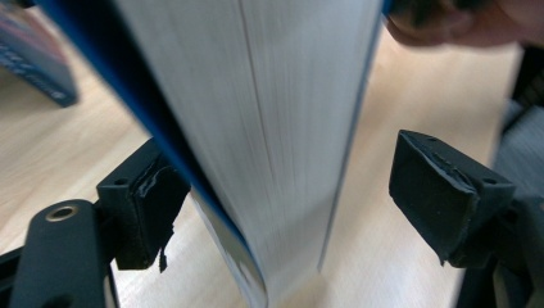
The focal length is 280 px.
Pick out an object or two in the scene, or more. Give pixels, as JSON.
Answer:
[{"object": "page block", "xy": [289, 128]}]

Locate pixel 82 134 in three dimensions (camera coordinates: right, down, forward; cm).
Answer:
(-15.9, -1.7, 23.2)

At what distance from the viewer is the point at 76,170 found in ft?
0.677

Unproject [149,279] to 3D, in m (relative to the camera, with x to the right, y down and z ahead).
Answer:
(-0.068, 0.070, 0.155)

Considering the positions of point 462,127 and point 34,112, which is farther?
point 34,112

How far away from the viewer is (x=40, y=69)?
22.8 cm

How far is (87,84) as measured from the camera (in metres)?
0.280

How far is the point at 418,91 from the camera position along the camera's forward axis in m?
0.264

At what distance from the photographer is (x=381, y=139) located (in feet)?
0.732

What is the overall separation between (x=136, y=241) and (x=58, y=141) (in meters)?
0.215

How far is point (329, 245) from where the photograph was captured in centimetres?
16.6

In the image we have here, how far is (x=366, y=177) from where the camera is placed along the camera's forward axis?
198 millimetres

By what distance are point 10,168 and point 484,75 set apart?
0.429m

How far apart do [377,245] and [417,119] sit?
12.7 cm

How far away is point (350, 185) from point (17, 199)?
23.1cm

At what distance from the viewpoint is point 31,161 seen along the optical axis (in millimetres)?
213

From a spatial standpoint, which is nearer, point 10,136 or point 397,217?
point 397,217

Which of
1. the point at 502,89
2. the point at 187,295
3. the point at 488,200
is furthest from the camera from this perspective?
the point at 502,89
